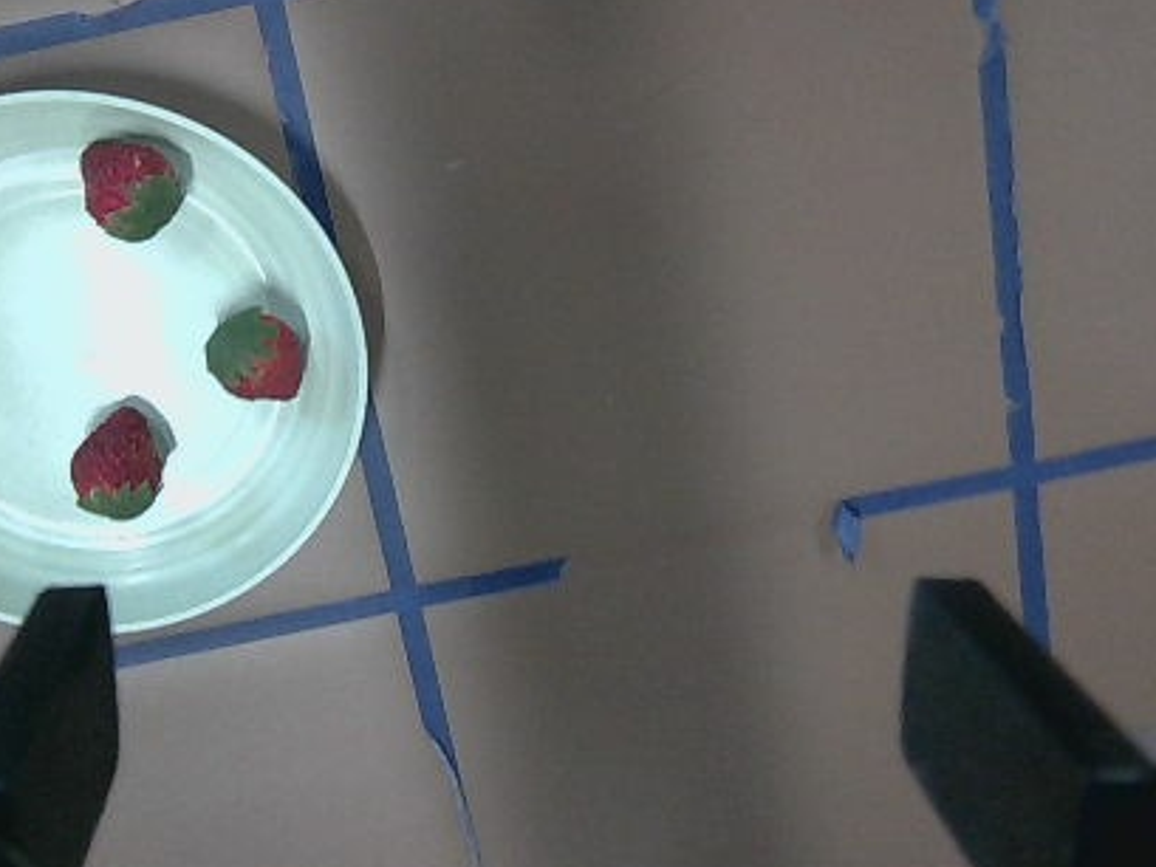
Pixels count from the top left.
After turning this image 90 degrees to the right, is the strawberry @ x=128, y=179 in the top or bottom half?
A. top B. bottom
A

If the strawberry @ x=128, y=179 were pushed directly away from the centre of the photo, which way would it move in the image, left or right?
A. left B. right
A

